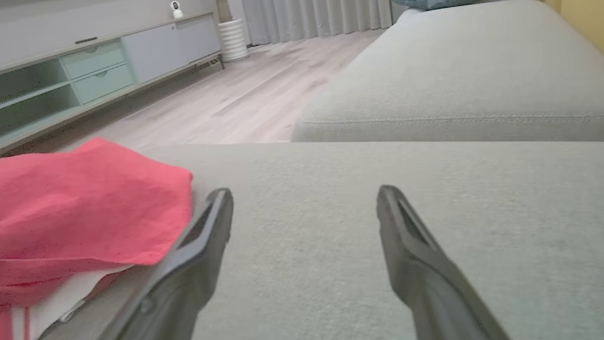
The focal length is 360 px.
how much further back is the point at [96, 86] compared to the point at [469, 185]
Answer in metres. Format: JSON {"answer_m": 1.893}
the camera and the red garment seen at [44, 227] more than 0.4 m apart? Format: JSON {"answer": false}
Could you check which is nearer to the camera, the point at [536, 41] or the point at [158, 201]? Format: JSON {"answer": "point at [158, 201]"}
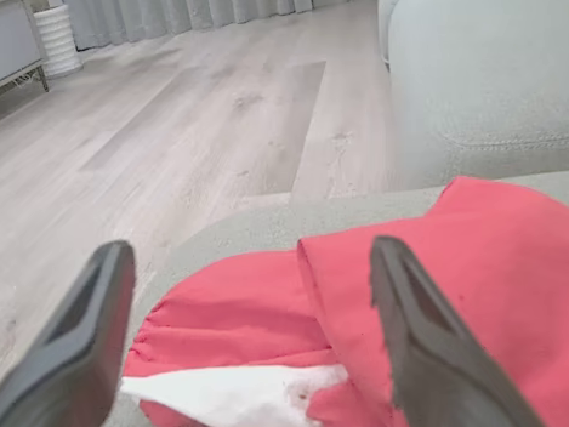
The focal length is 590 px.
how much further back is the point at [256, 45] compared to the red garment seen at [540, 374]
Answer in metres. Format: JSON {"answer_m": 2.811}
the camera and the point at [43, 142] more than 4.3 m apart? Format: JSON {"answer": false}
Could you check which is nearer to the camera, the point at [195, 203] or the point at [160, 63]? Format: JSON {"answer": "point at [195, 203]"}
